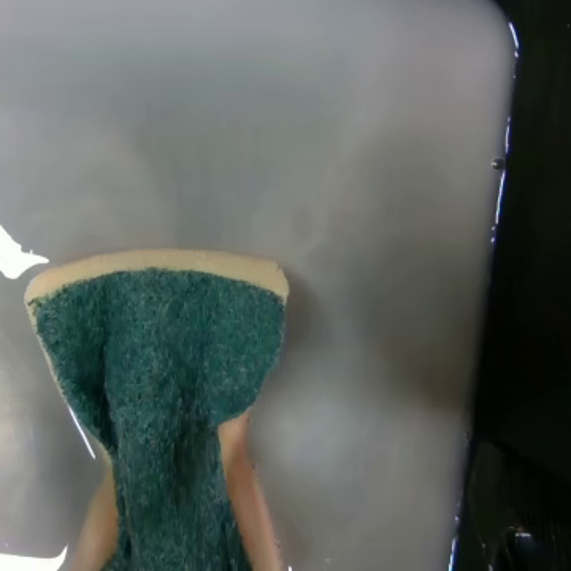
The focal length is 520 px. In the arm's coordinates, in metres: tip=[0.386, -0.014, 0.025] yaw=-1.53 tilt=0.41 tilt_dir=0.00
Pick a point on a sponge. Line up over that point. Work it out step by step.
Sponge: at (159, 319)
Where the gripper would land: (209, 450)
Gap right in the picture: about -0.010 m
Gap up in the picture: about 0.026 m
Picture right, in the arm's axes = (cos(yaw), sin(yaw)) = (cos(-1.53), sin(-1.53)) = (0.041, -0.999)
Picture up, in the arm's axes = (-sin(yaw), cos(yaw)) = (0.999, 0.041)
Move = gap right * picture right + gap up * picture up = -0.010 * (0.041, -0.999) + 0.026 * (0.999, 0.041) = (0.026, 0.011) m
Goal = tip + move = (0.386, -0.014) + (0.026, 0.011) = (0.412, -0.003) m
Length of the move = sqrt(0.026^2 + 0.011^2) = 0.028 m
Lined up to begin with (within 0.02 m)? 0.028 >= 0.02, so no
